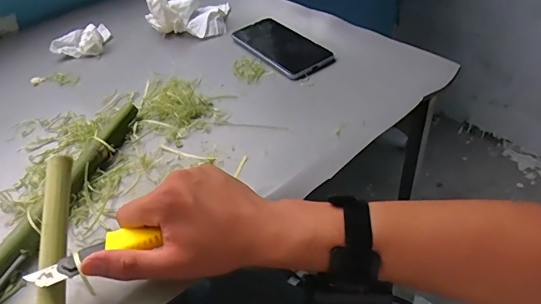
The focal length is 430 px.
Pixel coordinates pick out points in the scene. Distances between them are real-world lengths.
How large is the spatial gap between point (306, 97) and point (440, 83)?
0.159 meters

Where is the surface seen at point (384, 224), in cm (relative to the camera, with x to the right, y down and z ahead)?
(8.6, 5.4, 32.0)

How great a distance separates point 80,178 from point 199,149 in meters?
0.124

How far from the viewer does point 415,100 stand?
0.489 metres

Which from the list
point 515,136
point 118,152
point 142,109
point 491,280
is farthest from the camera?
point 515,136

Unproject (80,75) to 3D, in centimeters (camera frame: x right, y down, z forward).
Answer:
(-27.6, -11.1, 61.9)

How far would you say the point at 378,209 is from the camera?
1.087ft

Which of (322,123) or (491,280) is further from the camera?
(322,123)

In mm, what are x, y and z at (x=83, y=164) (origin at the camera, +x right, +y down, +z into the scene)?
(-191, 12, 437)

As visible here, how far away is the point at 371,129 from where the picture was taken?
0.452m

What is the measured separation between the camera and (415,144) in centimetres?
61.7

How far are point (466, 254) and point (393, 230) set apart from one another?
0.174 ft

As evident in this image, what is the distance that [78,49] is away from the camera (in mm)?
658

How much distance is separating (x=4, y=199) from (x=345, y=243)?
34.7 centimetres

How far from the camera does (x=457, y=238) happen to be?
0.309 m

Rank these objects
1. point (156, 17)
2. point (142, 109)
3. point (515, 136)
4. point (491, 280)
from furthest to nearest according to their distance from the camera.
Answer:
point (515, 136) → point (156, 17) → point (142, 109) → point (491, 280)

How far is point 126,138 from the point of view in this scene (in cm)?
49.6

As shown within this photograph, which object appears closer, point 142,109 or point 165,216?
point 165,216

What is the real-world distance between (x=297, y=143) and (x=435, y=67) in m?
0.215

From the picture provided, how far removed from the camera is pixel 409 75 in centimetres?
53.0

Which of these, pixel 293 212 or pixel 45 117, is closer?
pixel 293 212

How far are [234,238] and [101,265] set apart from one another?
0.098 m

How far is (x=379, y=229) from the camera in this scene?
1.049ft
